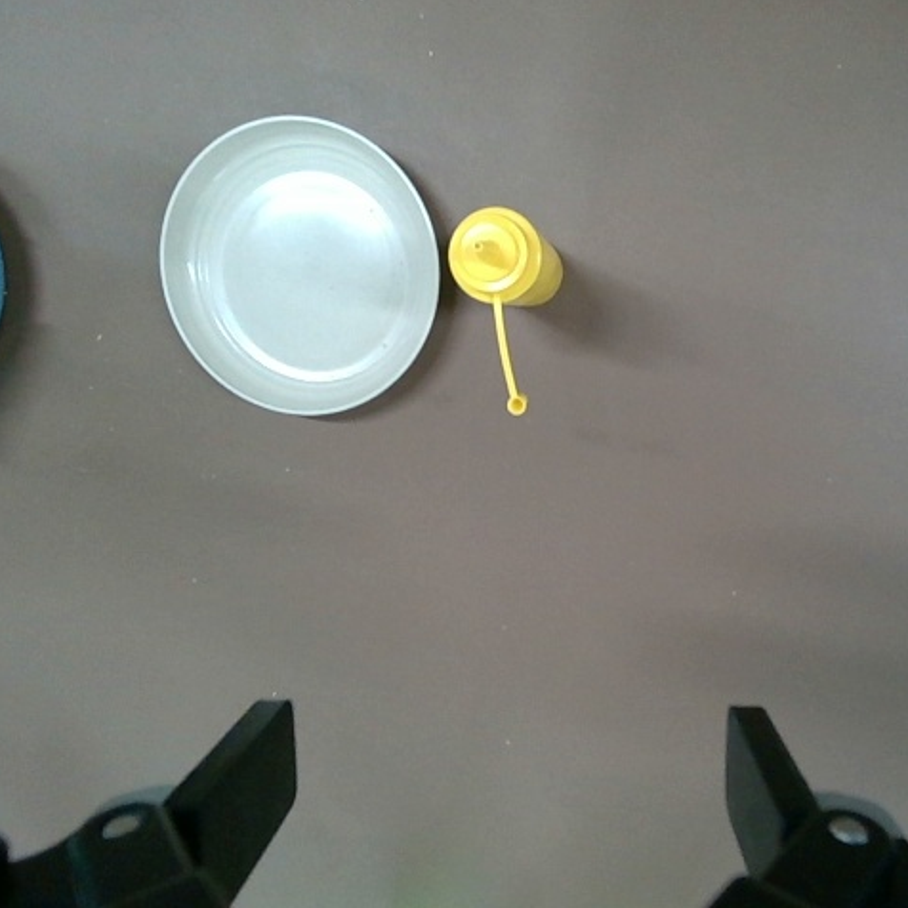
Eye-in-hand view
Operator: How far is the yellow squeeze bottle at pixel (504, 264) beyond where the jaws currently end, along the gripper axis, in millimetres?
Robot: Close to 216 millimetres.
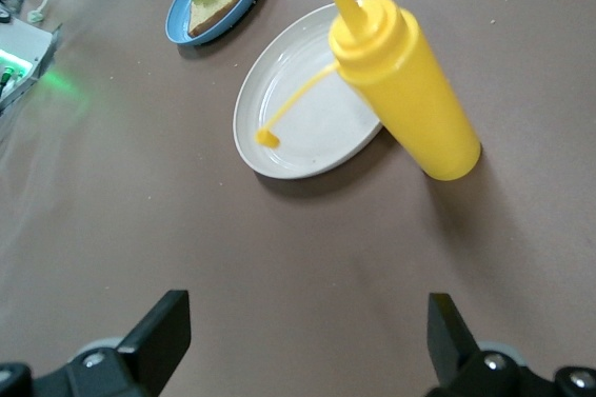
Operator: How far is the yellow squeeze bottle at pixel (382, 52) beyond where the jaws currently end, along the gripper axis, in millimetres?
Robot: Close to 38 millimetres.
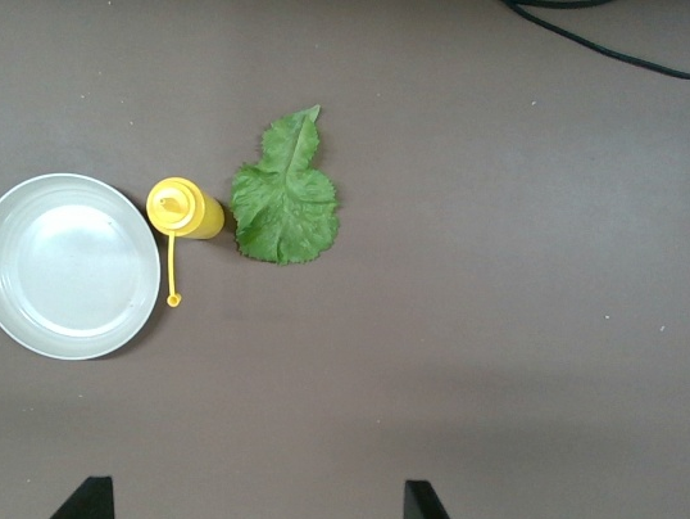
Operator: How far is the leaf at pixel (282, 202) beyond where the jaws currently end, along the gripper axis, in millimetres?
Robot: Close to 385 millimetres.
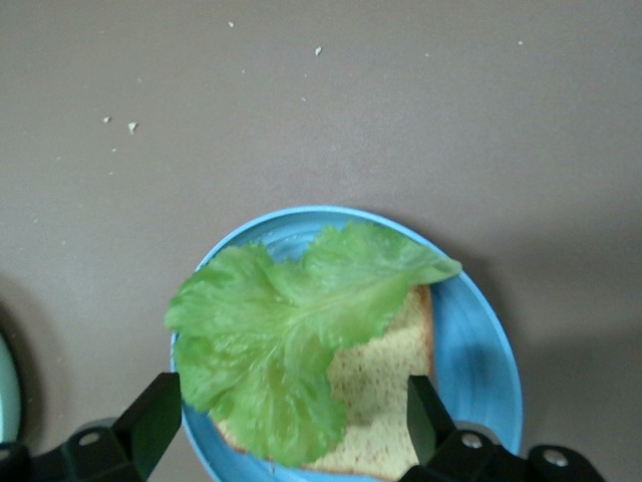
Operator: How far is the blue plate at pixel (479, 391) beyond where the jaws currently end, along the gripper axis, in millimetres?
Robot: Close to 28 millimetres.
